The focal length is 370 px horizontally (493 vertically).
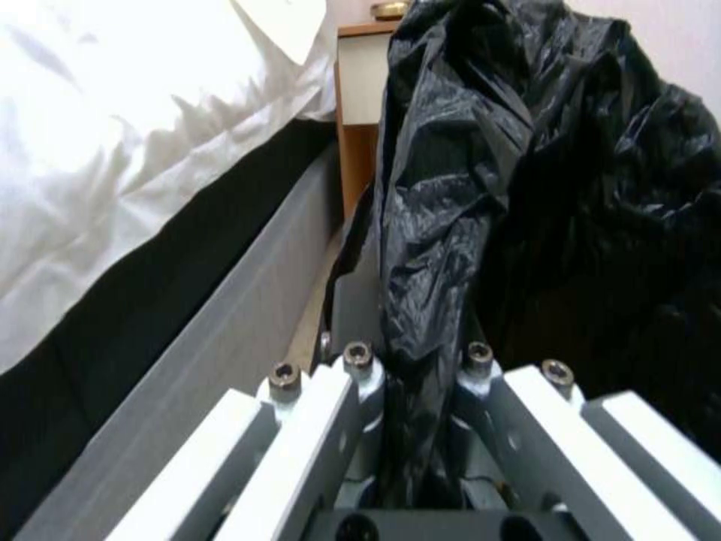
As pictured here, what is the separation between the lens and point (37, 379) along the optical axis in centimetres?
31.6

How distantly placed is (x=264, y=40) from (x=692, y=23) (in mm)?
1096

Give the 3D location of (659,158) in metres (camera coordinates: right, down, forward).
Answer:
(0.128, -0.035, 0.154)

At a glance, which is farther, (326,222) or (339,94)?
(326,222)

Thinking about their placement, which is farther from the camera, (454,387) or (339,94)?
(339,94)

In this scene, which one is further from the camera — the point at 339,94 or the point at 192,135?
the point at 339,94

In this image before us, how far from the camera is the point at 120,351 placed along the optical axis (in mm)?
402

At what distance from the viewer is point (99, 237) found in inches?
12.30

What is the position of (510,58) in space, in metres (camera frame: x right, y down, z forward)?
(0.052, -0.055, 0.126)

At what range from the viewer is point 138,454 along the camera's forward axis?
15.62 inches

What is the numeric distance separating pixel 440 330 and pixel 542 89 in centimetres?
9.3

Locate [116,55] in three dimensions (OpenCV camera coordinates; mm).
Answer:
(-225, -149, 335)

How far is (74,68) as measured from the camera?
0.29m

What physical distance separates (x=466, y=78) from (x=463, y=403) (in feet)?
0.26

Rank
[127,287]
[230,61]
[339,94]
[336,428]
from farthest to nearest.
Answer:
[339,94] > [230,61] > [127,287] > [336,428]

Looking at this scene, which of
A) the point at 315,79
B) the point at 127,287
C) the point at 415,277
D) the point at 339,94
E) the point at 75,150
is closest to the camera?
the point at 415,277

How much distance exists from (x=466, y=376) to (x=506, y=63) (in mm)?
84

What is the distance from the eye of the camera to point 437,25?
0.390 ft

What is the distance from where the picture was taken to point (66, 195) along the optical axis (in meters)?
0.27

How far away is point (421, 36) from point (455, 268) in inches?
2.40

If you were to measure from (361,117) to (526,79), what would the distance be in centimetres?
78.2

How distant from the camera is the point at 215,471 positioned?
0.07 meters

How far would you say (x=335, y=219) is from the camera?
1093 millimetres
